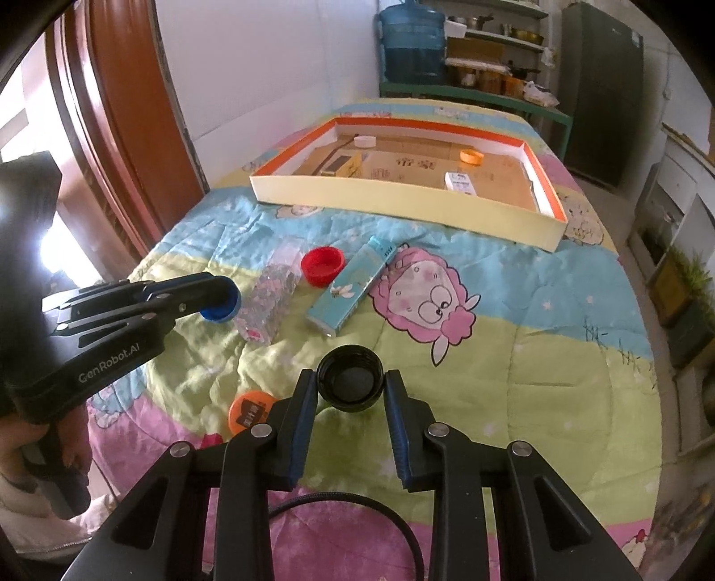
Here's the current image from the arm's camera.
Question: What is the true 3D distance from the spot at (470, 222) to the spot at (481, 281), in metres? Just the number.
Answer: 0.061

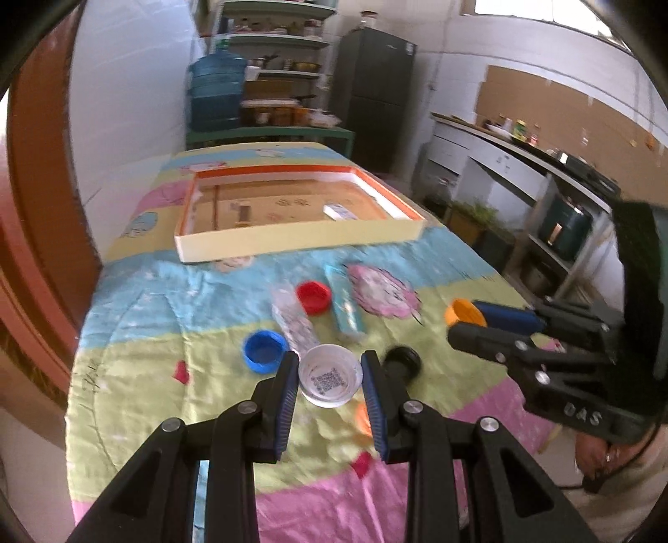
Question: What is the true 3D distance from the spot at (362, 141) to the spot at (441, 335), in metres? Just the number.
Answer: 2.308

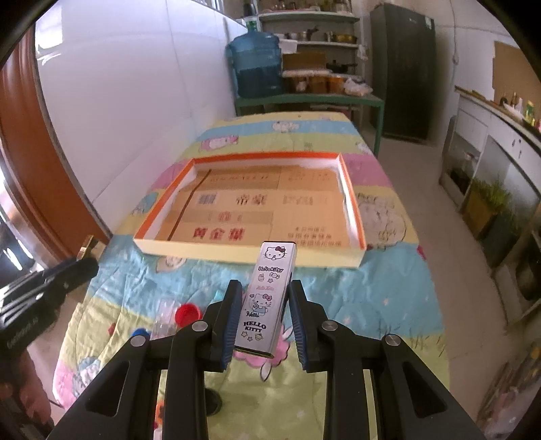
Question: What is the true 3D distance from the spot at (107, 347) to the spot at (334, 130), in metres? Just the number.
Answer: 0.685

